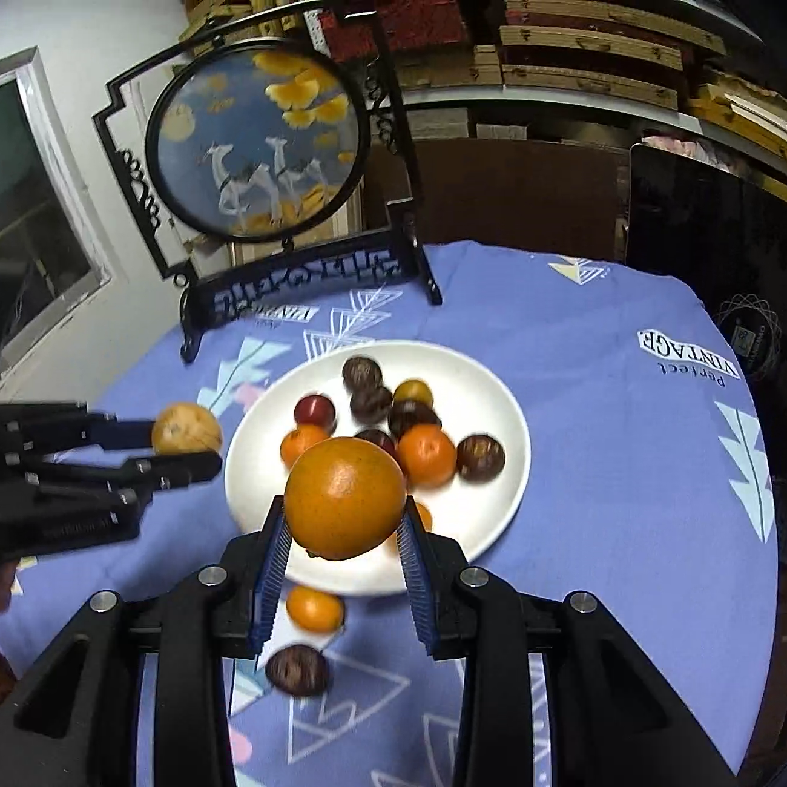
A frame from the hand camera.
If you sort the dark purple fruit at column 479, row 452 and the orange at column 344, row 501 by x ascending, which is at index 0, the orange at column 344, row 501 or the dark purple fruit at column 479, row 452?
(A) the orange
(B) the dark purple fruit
A
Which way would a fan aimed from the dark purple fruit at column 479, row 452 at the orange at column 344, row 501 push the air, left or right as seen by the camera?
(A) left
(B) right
A
